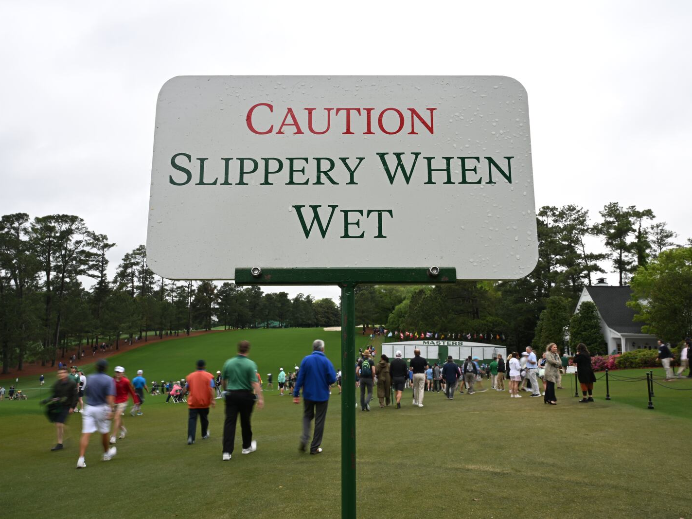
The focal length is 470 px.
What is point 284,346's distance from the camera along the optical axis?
6676cm

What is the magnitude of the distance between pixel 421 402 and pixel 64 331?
5769 centimetres

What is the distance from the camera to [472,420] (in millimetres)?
10182

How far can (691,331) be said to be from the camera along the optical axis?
1284 inches

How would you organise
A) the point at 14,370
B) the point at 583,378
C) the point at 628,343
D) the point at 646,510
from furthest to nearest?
the point at 14,370 → the point at 628,343 → the point at 583,378 → the point at 646,510

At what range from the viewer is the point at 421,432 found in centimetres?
894

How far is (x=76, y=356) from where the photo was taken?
5847cm

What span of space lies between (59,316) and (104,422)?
57544mm

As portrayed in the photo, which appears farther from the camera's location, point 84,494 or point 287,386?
point 287,386

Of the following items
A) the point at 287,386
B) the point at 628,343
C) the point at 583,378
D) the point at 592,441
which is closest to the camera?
the point at 592,441

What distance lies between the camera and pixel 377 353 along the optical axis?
5569cm

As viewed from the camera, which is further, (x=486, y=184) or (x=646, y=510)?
(x=646, y=510)

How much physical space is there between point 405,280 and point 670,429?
9.25m

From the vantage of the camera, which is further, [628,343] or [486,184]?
[628,343]

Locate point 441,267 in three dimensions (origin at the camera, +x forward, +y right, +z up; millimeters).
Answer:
(2249, 456, -39)

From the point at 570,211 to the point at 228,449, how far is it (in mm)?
63123

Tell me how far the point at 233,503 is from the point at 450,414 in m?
7.52

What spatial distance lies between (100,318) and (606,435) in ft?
225

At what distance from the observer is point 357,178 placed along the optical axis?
2.31m

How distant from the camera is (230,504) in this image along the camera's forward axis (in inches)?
194

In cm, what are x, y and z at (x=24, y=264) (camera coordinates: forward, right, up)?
(4868, -3375, -55)

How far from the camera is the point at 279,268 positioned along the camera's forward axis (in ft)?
7.37

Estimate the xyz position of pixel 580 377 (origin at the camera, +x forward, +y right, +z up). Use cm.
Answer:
(1275, 635, -319)
